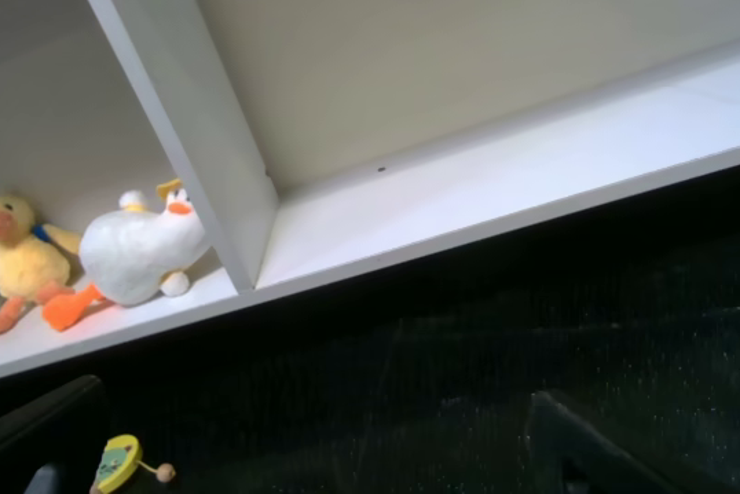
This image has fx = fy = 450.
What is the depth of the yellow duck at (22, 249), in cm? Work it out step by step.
Actual span ≈ 11.7 cm
Edge pixels: (14, 323), (28, 203)
Span in the image = sqrt((28 - 14)^2 + (323 - 203)^2) = 121 px
Depth = focal length * actual span / span in the image = 450 * 11.7 / 121 = 43.5 cm
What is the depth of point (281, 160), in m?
0.479
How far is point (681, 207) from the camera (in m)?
0.364
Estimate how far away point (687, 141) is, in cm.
29.1
